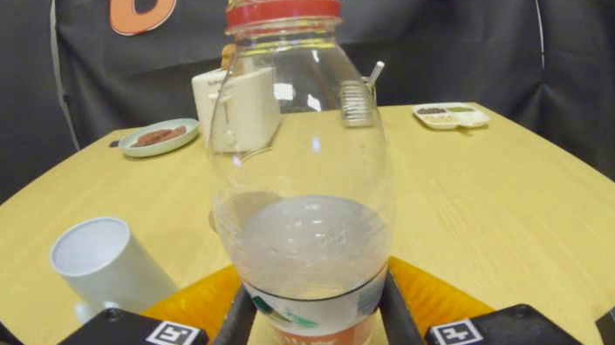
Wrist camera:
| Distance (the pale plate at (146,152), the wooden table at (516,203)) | 645 mm |
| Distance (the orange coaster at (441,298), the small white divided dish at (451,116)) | 544 mm |
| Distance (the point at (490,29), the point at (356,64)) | 479 mm |
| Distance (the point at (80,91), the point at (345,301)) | 1151 mm |
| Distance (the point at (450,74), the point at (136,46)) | 1009 mm |
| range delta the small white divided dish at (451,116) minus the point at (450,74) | -185 mm |
